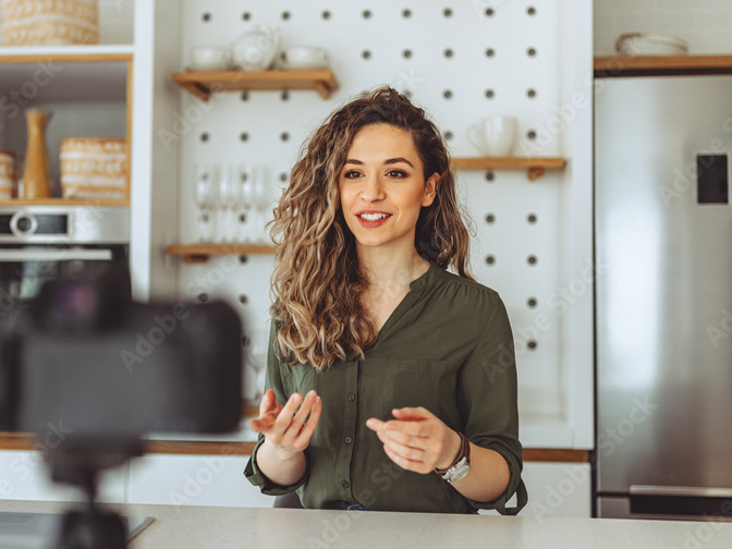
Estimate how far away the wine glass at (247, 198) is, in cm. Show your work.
Edge pixels: (246, 164), (245, 242)
Actual span ≈ 22.9 cm
Span in pixels = √((246 − 245)² + (242 − 164)²) = 78 px
Focal length ≈ 880 px
Depth = focal length × actual span / span in pixels = 880 × 22.9 / 78 = 258.4 cm
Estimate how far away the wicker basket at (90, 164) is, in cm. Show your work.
Edge pixels: (59, 168), (129, 168)
Actual span ≈ 20.8 cm
Span in pixels = 129 − 59 = 70 px
Depth = focal length × actual span / span in pixels = 880 × 20.8 / 70 = 261.5 cm
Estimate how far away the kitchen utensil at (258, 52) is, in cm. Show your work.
Edge pixels: (231, 49), (279, 49)
Actual span ≈ 14.7 cm
Span in pixels = 279 − 231 = 48 px
Depth = focal length × actual span / span in pixels = 880 × 14.7 / 48 = 269.5 cm
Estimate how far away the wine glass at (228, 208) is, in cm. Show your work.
Edge pixels: (229, 164), (227, 243)
Actual span ≈ 23.0 cm
Span in pixels = √((229 − 227)² + (243 − 164)²) = 79 px
Depth = focal length × actual span / span in pixels = 880 × 23.0 / 79 = 256.2 cm
